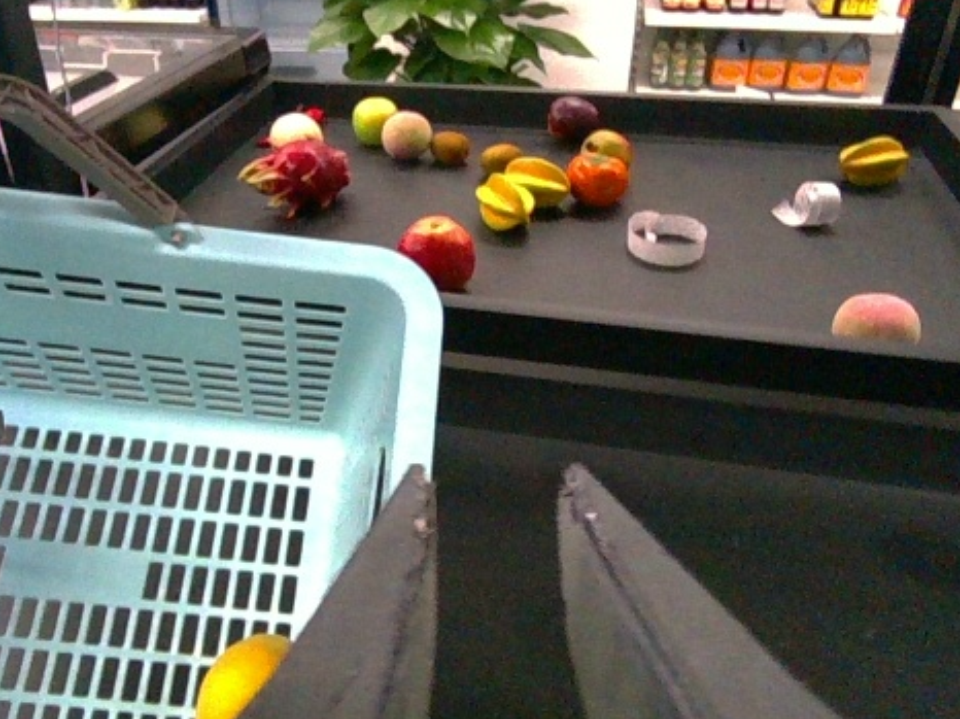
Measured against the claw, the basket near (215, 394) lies left.
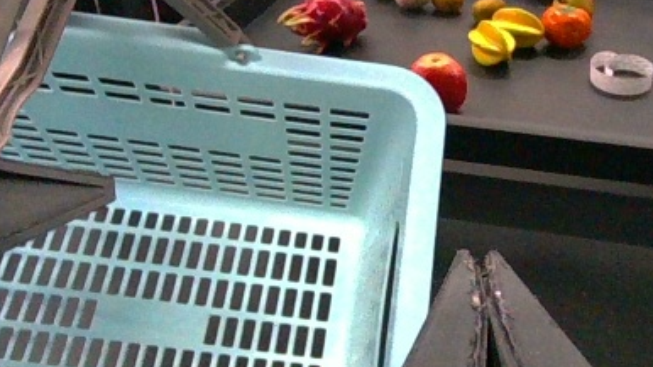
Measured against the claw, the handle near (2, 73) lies left.
